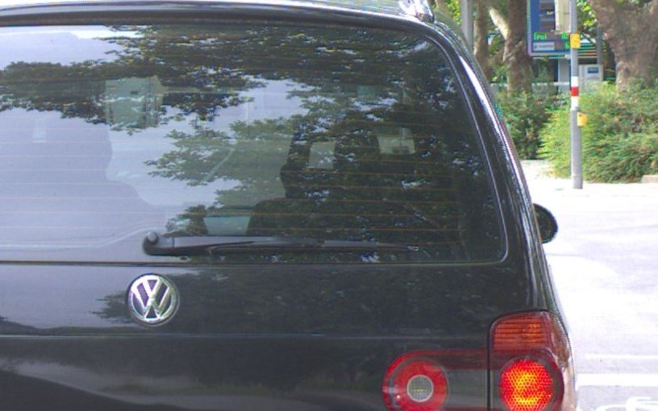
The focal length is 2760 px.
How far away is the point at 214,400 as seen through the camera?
5.28m

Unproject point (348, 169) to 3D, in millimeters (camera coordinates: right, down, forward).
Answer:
(37, -67, 5212)

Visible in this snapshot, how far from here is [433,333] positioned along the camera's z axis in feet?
16.9

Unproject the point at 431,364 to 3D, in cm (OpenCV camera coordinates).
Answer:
(19, 30, 518)

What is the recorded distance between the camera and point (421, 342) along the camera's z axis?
16.9ft

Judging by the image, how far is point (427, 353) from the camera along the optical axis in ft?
17.4

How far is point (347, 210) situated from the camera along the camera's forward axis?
5.28 m

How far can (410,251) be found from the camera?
5.25m

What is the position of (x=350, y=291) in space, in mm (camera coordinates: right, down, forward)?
(39, 159, 5150)

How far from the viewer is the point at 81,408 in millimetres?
5154

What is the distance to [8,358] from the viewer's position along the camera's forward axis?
5256 mm

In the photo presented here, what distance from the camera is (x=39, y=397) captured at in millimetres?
5161
